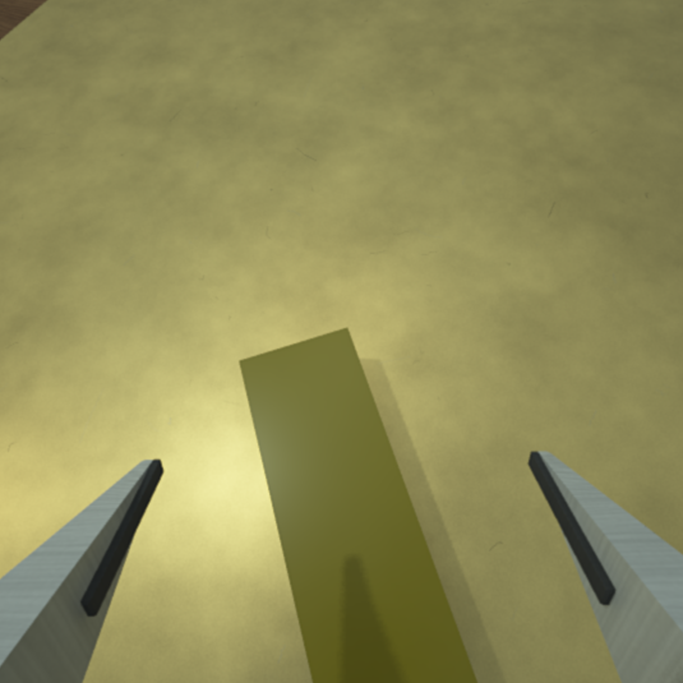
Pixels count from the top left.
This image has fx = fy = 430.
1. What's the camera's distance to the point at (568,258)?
11 inches
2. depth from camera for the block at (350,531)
7 inches
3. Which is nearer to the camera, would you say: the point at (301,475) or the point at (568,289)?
the point at (301,475)
